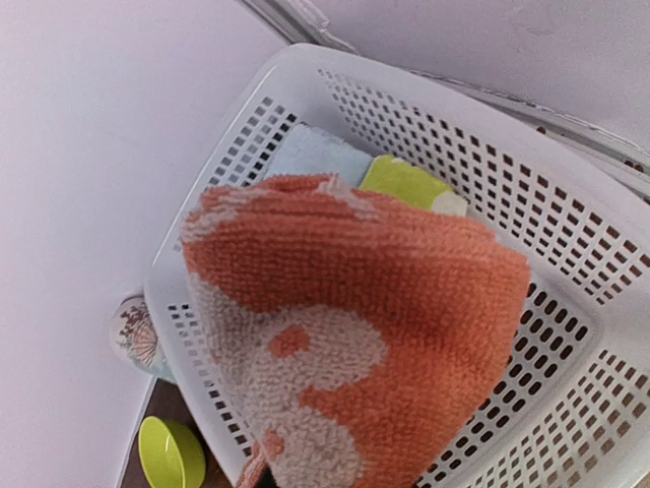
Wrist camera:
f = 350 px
If I'm looking through this camera, how far away is the spot at x=455, y=64?
Answer:
11.1 inches
Is the spot at x=146, y=94 out past 9 inches from the camera?
Answer:
yes
Tell me which of the spot at x=275, y=121 and the spot at x=383, y=393 sits nearer to the lens.
Answer:
the spot at x=383, y=393
